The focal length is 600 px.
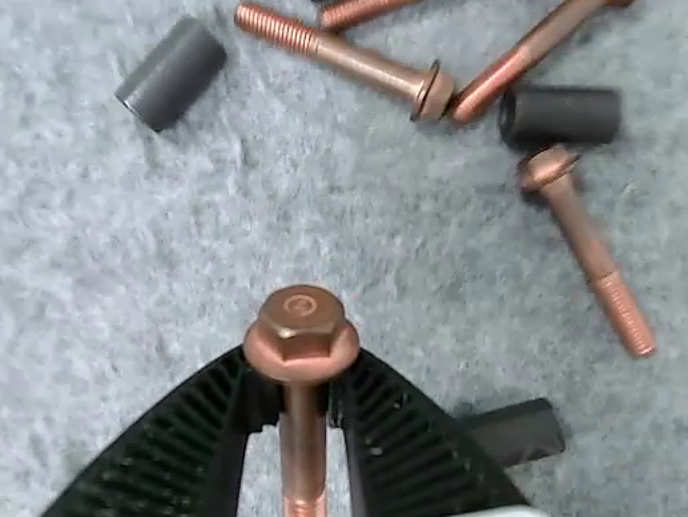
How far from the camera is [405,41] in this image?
0.222 m

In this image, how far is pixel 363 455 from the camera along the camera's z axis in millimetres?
96

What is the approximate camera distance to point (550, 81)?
8.67 inches

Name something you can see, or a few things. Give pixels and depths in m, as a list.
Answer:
- bolt [298, 337]: 0.110 m

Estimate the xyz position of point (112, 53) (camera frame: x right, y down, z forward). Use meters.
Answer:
(-0.085, -0.075, 0.220)

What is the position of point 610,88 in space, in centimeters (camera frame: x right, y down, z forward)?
(9.4, -6.0, 22.0)

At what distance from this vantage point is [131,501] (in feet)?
0.274

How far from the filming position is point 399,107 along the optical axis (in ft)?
0.722

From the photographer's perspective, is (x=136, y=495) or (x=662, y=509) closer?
(x=136, y=495)

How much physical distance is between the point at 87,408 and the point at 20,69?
0.126 metres

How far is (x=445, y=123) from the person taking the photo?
0.219m

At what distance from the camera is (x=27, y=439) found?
0.685 feet

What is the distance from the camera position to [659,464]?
0.211 meters

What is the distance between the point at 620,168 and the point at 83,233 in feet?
0.632

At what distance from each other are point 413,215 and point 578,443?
96 mm

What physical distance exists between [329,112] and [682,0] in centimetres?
13.3

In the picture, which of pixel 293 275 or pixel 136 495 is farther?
pixel 293 275
